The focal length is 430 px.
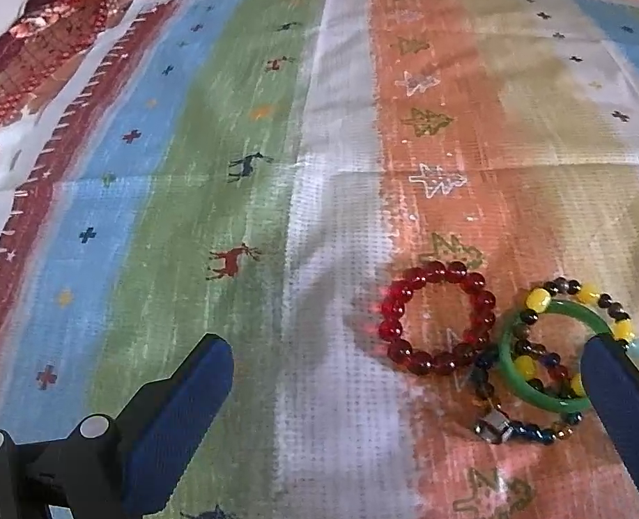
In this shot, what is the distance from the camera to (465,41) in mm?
411

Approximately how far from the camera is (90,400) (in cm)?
22.9

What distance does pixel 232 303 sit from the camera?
25.9 cm

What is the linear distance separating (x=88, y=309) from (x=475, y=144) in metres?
0.32

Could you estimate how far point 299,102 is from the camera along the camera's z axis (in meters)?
0.37

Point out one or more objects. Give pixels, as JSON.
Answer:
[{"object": "red bead bracelet", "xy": [437, 320]}, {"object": "yellow-and-dark bead bracelet", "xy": [539, 300]}, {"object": "green bangle", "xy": [541, 358]}]

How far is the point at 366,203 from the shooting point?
0.964ft

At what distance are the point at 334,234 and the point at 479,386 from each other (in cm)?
13.2

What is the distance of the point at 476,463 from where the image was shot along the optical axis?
189mm

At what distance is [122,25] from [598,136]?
658 millimetres

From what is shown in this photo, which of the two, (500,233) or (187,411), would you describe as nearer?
(187,411)

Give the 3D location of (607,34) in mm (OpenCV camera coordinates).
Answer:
(370, -299, 414)

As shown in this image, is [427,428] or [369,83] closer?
[427,428]

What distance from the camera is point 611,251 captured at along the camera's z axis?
24.4 centimetres

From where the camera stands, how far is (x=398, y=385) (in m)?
0.22

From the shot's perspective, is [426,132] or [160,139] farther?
[160,139]

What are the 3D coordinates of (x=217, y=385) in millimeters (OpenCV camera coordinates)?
(-29, 34, 112)

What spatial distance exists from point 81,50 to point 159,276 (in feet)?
1.54
